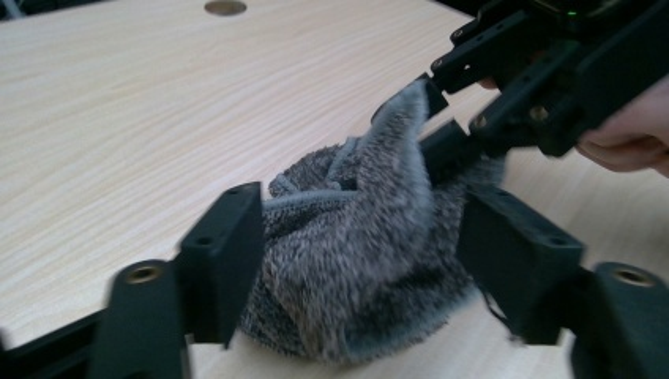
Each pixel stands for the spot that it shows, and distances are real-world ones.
Input: Could you work out the distance between pixel column 388, row 346 and pixel column 325, row 212?
Output: 2.6 inches.
Input: Seen from the camera, which is farther off, pixel column 156, row 220 or pixel column 388, row 346?
Output: Pixel column 156, row 220.
Input: If you measured straight from pixel column 328, row 315 to pixel column 556, row 76 with a ruler, what would you get?
Output: 5.0 inches.
Input: Is the gap between the camera and pixel column 328, row 315 smaller than 3.7 inches?
Output: No.
